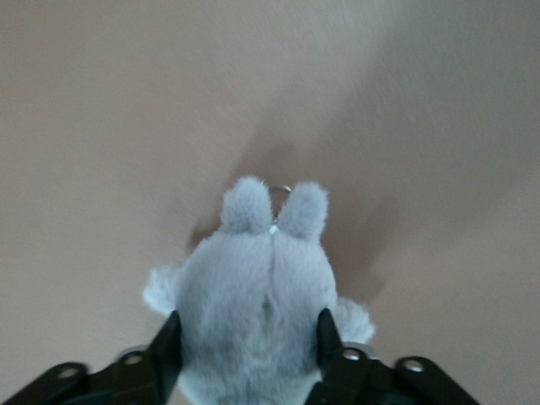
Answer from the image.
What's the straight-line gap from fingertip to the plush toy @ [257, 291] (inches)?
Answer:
Roughly 1.5 inches.
